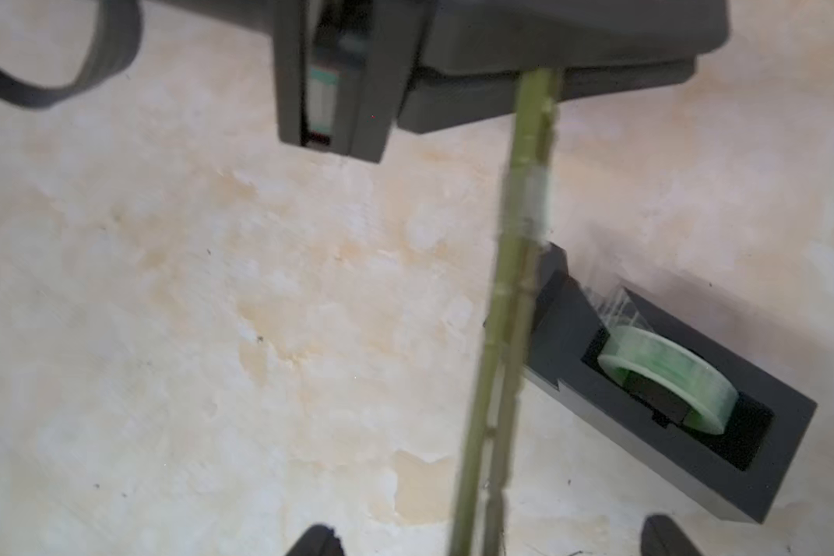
Tell me how much farther the gripper must advance to line up with the tape roll. No need to be exact. Answer: 0.09 m.
What is the lateral distance, with direction, from the gripper tips to the tape roll? No need to be exact. Answer: 0.05 m to the right.
